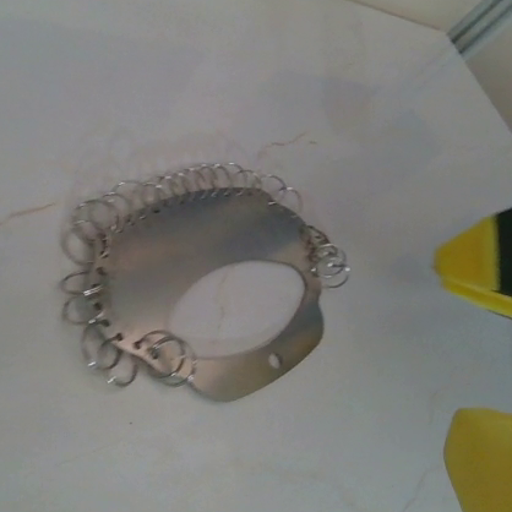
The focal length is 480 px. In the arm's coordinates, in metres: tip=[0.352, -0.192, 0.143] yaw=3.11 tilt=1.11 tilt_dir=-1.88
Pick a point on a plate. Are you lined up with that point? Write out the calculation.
Plate: pixel (172, 246)
Going straight down, the gripper lands at: (49, 503)
Error right in the image ≈ 0.047 m
Error up in the image ≈ 0.133 m
Image right, in the arm's axes = (cos(yaw), sin(yaw)) = (cos(3.11), sin(3.11)) = (-1.000, 0.032)
Image up, in the arm's axes = (-sin(yaw), cos(yaw)) = (-0.032, -1.000)
Move = error right × image right + error up × image up = 0.047 × (-1.000, 0.032) + 0.133 × (-0.032, -1.000) = (-0.051, -0.131) m
New position = tip + move = (0.352, -0.192) + (-0.051, -0.131) = (0.301, -0.323) m
Distance to move = √((-0.051)² + (-0.131)²) = 0.141 m
Lined up (within 0.02 m)? 0.141 ≥ 0.02, so no
